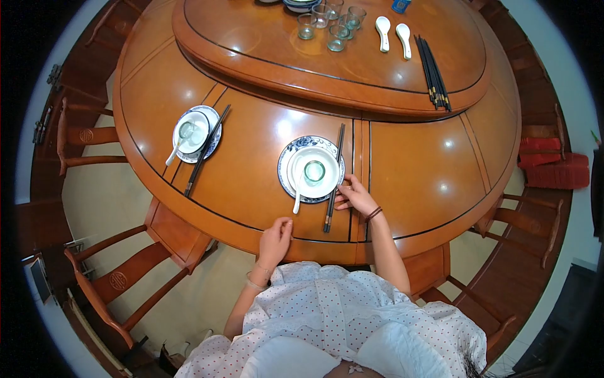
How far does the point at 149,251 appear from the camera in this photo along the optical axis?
70.1cm

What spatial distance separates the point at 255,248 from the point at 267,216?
0.333ft

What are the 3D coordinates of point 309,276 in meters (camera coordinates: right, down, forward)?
(-0.006, 0.184, 0.399)

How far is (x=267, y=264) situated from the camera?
38.1 cm

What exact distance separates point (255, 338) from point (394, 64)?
660 millimetres

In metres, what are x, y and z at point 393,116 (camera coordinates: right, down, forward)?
(0.222, -0.209, 0.464)

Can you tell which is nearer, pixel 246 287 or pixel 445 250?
pixel 246 287

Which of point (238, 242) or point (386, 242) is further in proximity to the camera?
point (238, 242)

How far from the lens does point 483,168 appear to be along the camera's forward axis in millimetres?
512

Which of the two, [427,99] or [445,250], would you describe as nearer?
[427,99]

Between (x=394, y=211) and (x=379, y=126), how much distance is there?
24.1cm

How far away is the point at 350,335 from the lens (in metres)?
0.185

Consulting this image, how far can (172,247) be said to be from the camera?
797 millimetres

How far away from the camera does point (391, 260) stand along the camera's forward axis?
1.201 feet

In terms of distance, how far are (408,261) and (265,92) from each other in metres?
1.001

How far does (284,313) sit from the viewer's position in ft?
0.690

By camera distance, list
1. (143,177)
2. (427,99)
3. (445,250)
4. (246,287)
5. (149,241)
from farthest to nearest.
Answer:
1. (445,250)
2. (149,241)
3. (143,177)
4. (427,99)
5. (246,287)

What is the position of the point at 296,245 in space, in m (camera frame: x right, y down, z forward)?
(-0.041, 0.132, 0.482)

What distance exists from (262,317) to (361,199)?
302mm

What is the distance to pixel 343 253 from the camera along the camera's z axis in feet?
1.634

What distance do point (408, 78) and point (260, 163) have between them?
47.0 centimetres

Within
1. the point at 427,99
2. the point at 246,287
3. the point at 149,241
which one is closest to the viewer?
the point at 246,287

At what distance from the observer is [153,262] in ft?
2.188
